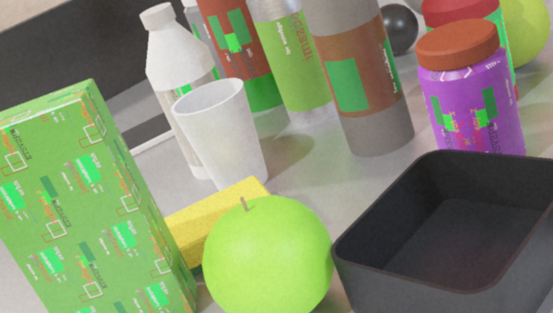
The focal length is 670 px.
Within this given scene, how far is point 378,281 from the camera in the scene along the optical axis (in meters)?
0.374

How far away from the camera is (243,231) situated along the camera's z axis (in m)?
0.395

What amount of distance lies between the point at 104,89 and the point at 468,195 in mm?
681

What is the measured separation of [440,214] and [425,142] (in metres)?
0.115

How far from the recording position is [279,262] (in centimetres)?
38.5

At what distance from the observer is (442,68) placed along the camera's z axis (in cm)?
45.1

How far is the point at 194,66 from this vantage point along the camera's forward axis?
605 mm

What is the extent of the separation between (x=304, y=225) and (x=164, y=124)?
0.443m

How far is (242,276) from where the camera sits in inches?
15.26

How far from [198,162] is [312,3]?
0.203 metres

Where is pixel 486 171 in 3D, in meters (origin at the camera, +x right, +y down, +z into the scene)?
(0.140, 0.010, 0.444)

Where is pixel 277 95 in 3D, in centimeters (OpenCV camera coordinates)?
(0.1, -6.8, 75.2)

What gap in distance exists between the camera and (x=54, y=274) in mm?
443

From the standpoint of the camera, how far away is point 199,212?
54.1 cm

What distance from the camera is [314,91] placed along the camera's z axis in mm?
667

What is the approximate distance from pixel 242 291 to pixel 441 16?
0.936 ft

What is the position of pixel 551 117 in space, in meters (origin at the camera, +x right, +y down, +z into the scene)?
(0.220, -0.031, 0.532)
